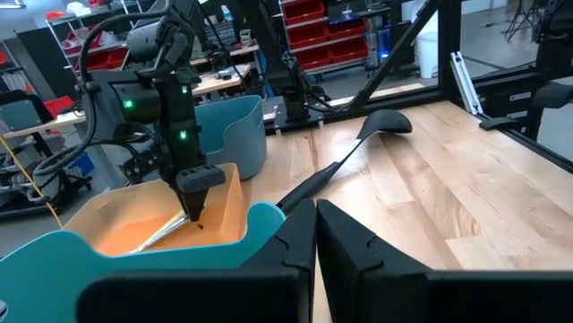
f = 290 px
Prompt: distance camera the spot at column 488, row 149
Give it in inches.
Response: roughly 19.1 in

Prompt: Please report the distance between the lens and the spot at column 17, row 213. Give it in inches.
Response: roughly 106.9 in

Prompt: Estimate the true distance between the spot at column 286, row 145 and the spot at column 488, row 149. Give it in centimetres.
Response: roughly 39.7 cm

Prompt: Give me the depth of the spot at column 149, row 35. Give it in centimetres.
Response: roughly 36.5 cm

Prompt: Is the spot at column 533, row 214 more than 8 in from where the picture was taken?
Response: yes

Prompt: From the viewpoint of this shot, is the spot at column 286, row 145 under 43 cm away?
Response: no

